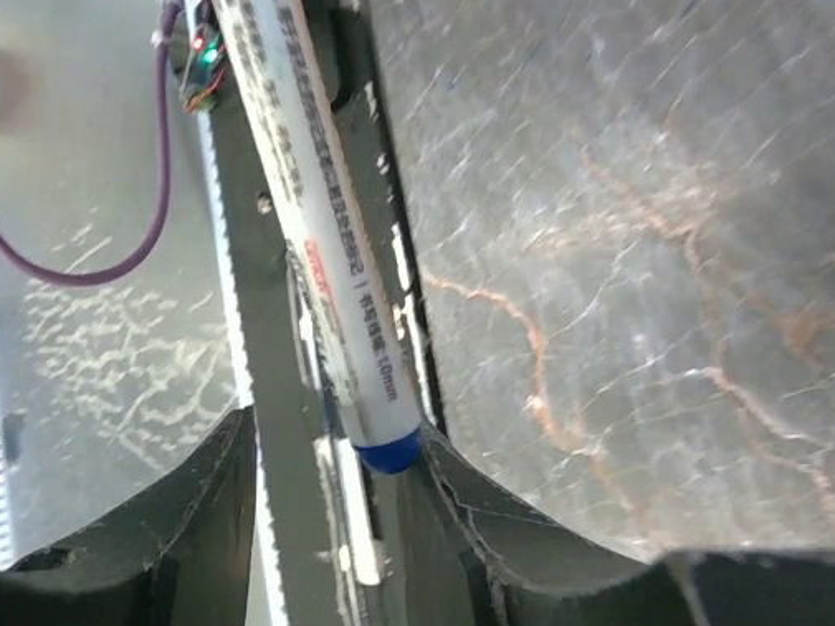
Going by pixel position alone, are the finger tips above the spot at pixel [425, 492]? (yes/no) Yes.
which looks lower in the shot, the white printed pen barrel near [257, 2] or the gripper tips The gripper tips.
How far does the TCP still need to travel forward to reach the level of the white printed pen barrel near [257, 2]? Approximately 0.6 inches.
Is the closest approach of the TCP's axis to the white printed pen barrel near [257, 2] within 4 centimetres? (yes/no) No.
